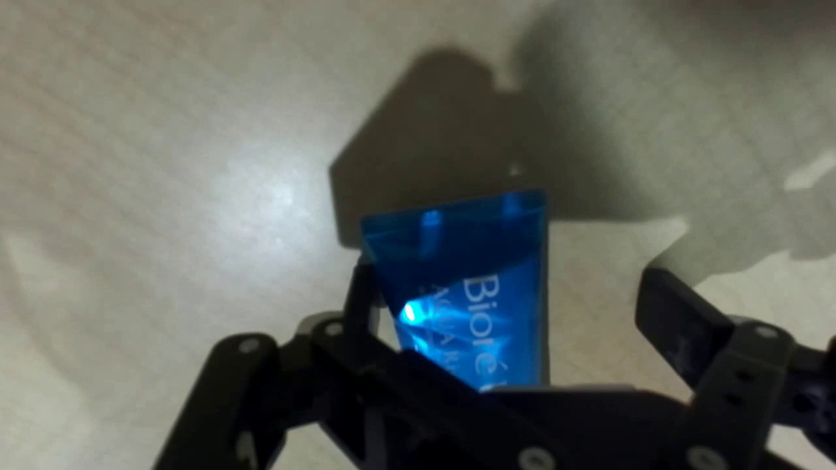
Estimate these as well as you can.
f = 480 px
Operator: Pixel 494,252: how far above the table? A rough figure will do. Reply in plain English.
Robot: Pixel 494,252 is 17 mm above the table.
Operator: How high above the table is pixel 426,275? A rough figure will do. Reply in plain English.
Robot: Measured up from the table, pixel 426,275 is at 18 mm.
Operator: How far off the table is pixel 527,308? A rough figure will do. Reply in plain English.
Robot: Measured up from the table, pixel 527,308 is at 18 mm.
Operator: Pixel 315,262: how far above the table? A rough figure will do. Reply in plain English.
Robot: Relative to the table, the height of pixel 315,262 is 0 mm.
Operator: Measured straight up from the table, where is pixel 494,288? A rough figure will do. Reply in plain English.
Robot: Measured up from the table, pixel 494,288 is at 19 mm.
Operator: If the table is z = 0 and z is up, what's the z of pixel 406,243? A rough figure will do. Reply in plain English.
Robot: Pixel 406,243 is 16 mm above the table.
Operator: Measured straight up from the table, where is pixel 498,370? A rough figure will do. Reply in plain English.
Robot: Relative to the table, the height of pixel 498,370 is 22 mm.
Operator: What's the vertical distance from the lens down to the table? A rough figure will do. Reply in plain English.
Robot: The camera is 133 mm above the table.
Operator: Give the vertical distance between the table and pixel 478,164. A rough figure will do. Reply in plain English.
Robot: Relative to the table, the height of pixel 478,164 is 0 mm.
